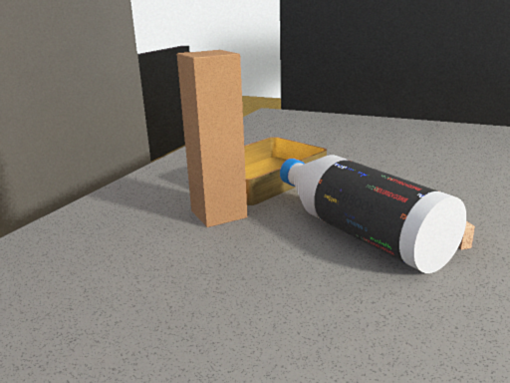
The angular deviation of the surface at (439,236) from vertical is 0 degrees.
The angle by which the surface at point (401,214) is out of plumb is 36 degrees.
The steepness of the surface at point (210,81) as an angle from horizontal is 90 degrees.
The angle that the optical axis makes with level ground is 22 degrees.
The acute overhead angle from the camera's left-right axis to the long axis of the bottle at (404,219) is 56 degrees.
